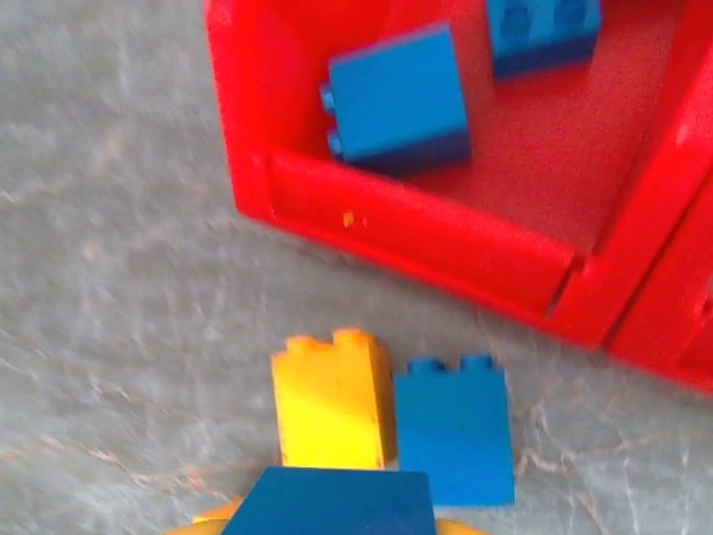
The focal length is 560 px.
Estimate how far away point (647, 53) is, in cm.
17.9
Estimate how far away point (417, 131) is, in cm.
16.7
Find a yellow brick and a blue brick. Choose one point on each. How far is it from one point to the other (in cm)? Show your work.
Yellow brick: at (334, 387), depth: about 17.1 cm
Blue brick: at (535, 35), depth: about 17.1 cm
Offset in the image plane: about 12.4 cm
Depth offset = 17.1 - 17.1 = 0.0 cm
Total distance = sqrt(offset in the image plane^2 + depth offset^2) = sqrt(12.4^2 + 0.0^2) = 12.4 cm
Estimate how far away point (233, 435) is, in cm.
21.4
